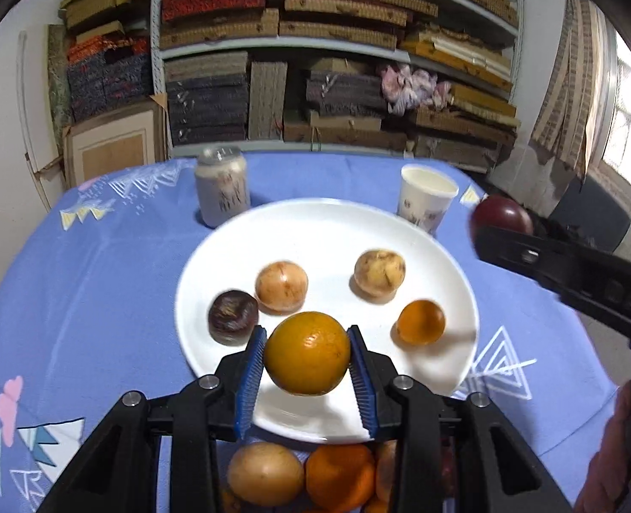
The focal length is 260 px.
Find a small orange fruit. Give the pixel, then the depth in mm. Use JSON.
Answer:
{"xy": [421, 321], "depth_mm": 182}

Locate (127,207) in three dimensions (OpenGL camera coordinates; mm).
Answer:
(-297, 82, -333)

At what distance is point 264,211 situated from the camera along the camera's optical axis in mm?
284

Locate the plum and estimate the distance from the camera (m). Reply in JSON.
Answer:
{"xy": [502, 216], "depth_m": 0.113}

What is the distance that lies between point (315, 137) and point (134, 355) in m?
1.198

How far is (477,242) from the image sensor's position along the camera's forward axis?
117 millimetres

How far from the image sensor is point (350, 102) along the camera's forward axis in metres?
1.080

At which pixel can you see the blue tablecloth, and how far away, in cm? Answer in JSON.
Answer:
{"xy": [96, 286], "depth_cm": 22.0}

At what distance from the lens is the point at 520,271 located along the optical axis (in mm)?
94

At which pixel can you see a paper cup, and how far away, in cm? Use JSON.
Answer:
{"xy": [425, 196], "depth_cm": 26.3}

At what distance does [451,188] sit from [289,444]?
0.309m

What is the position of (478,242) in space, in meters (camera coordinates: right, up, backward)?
(0.084, 0.008, -0.116)

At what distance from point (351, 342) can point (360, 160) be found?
1.459 ft

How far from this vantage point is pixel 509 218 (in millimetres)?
112

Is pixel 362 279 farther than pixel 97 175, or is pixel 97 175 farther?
pixel 97 175

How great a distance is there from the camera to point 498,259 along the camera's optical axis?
10.5cm

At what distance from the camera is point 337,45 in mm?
879

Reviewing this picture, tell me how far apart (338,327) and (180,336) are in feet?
0.389

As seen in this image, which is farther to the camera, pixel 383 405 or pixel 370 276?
pixel 370 276

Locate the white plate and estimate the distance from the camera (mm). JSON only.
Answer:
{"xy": [335, 230], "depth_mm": 299}

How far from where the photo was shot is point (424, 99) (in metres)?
1.006

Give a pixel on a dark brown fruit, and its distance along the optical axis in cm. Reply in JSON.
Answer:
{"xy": [233, 317], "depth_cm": 18.3}

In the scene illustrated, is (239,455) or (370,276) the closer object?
(239,455)
